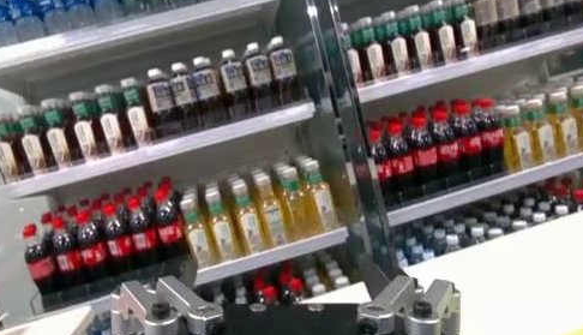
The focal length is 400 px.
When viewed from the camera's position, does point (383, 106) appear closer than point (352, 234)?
No

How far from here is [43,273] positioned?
963 mm

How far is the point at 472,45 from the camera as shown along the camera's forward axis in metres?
1.192

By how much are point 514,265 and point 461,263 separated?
66 mm

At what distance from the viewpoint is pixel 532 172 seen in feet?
3.887

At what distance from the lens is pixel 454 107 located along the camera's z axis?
1.214m

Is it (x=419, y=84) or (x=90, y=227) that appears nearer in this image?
(x=90, y=227)

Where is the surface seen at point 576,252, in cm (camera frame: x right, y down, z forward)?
(37.6, 11.3, 55.2)

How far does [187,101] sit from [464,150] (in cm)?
80.0

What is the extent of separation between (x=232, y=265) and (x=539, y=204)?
0.982 metres

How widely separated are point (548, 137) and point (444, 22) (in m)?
0.456

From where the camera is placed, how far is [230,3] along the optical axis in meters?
1.072

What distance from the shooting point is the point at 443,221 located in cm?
133.0

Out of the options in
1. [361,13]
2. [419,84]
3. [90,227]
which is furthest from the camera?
[361,13]

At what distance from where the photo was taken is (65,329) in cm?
69.5

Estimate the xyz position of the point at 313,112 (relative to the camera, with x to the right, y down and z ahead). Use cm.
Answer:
(5.8, -15.1, 109.0)

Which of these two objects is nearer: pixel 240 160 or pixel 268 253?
pixel 268 253

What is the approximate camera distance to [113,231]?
3.272ft

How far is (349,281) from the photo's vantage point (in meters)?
1.126

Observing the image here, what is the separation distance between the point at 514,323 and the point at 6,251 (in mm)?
1139

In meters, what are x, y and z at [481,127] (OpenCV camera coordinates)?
(0.546, -0.114, 1.187)

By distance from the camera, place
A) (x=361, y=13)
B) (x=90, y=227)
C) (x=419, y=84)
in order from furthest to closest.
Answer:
(x=361, y=13) > (x=419, y=84) > (x=90, y=227)

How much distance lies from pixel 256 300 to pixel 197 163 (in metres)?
0.485
